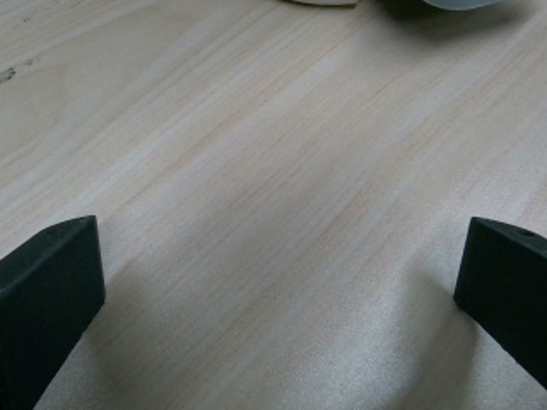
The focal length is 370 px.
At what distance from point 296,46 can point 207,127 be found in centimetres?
5.0

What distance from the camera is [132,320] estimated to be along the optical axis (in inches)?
3.76

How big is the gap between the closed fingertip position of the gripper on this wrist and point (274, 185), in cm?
1.4

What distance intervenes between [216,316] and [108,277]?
0.106ft

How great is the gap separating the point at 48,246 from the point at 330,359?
2.78 inches

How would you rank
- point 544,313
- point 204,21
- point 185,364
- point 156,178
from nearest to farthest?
point 544,313
point 185,364
point 156,178
point 204,21

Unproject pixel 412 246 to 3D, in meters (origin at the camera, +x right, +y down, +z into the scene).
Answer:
(0.040, 0.012, 0.110)

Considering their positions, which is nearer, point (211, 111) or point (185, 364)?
point (185, 364)

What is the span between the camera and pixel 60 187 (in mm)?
111

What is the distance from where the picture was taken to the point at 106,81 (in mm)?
130

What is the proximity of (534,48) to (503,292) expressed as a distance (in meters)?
0.119

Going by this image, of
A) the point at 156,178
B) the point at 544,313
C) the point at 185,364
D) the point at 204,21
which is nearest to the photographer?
the point at 544,313

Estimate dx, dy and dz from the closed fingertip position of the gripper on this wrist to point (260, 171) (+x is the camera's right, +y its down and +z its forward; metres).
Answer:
(-0.005, -0.018, 0.004)

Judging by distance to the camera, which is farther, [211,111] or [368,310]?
[211,111]

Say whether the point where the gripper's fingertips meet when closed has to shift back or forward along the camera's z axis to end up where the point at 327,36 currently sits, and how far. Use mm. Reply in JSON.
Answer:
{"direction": "forward", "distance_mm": 33}

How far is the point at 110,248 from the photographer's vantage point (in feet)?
0.340

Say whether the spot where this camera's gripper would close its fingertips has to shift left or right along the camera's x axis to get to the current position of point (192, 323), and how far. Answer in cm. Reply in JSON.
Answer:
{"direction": "left", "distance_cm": 2.3}

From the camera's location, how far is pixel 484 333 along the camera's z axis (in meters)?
0.100

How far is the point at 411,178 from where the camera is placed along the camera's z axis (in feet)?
0.394

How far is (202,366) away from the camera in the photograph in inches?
3.62

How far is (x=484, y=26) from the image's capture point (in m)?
0.154

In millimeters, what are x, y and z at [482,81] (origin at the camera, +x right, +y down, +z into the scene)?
(76, -45, 140)

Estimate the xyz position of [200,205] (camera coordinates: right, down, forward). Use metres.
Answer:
(-0.022, 0.000, 0.111)

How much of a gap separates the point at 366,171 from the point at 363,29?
6.6cm

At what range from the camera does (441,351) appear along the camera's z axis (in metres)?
0.098

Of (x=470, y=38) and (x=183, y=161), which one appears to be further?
(x=470, y=38)

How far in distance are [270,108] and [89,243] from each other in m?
0.077
